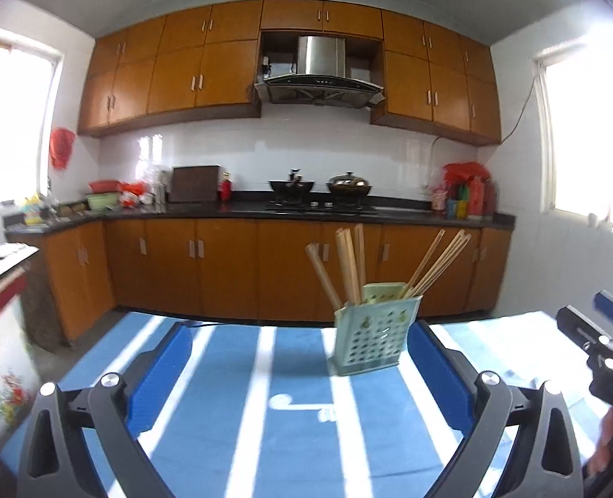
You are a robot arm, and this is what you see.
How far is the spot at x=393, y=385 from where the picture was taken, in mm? It's 378 mm away.
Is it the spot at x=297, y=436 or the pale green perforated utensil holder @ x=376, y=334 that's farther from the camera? The pale green perforated utensil holder @ x=376, y=334, I'd say.
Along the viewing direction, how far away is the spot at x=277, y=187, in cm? Maybe 168.0 cm.
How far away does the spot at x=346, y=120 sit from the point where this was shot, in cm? That's 192.7 cm.
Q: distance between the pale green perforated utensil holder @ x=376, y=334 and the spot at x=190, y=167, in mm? 1993 mm or so.
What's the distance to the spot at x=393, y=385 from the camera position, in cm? Approximately 37.8 cm.
